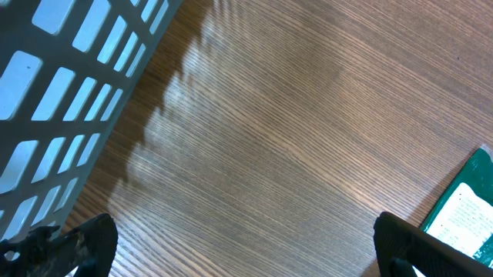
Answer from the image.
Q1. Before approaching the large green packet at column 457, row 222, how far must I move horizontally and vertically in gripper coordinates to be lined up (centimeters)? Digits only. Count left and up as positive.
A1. [-20.9, -10.9]

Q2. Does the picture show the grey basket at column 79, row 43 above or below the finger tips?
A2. above

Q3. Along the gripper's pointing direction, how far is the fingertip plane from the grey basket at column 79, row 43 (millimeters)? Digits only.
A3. 69

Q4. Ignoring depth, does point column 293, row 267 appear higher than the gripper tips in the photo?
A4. no

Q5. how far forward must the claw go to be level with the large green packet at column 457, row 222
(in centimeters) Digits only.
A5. 11.3

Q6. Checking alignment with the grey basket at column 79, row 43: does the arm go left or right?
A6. left

